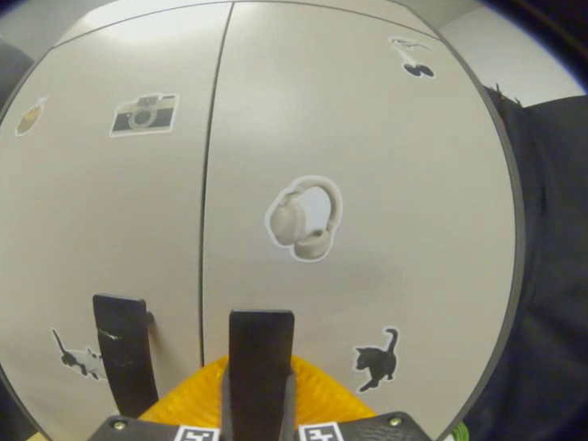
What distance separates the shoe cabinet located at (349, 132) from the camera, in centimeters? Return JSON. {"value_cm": 16.4}
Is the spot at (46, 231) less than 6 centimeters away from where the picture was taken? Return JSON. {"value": false}
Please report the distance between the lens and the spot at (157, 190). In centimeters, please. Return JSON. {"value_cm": 14.3}
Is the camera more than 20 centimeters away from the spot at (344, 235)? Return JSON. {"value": false}
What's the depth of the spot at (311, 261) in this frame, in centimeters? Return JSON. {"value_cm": 14.9}
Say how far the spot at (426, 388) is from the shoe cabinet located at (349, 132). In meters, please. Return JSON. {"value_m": 0.228}
